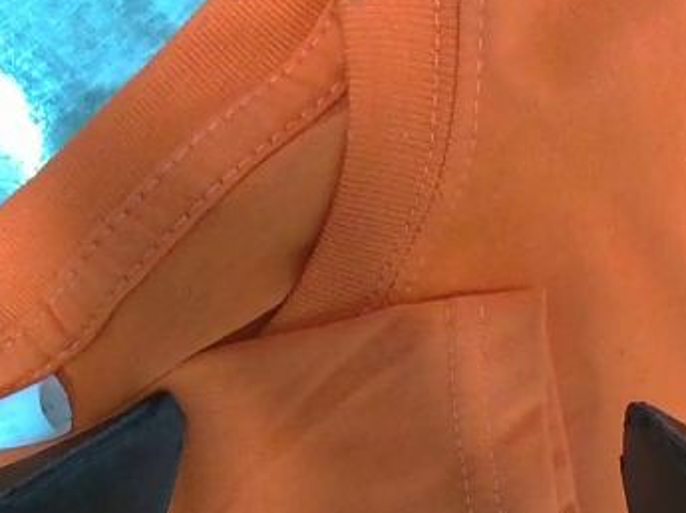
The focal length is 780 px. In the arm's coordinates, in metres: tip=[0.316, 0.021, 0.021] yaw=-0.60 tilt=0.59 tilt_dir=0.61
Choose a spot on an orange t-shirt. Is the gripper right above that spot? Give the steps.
Orange t-shirt: at (537, 136)
Spot straight below the gripper: (392, 410)
Error right in the picture ≈ 0.028 m
Error up in the picture ≈ 0.052 m
Picture right, in the arm's axes = (cos(yaw), sin(yaw)) = (cos(-0.60), sin(-0.60)) = (0.825, -0.565)
Picture up, in the arm's axes = (-sin(yaw), cos(yaw)) = (0.565, 0.825)
Move = error right · picture right + error up · picture up = 0.028 · (0.825, -0.565) + 0.052 · (0.565, 0.825) = (0.052, 0.027) m
Target = tip + move = (0.316, 0.021) + (0.052, 0.027) = (0.368, 0.048) m
Distance to move = √(0.052² + 0.027²) = 0.059 m
Lined up (within 0.02 m)? 0.059 ≥ 0.02, so no
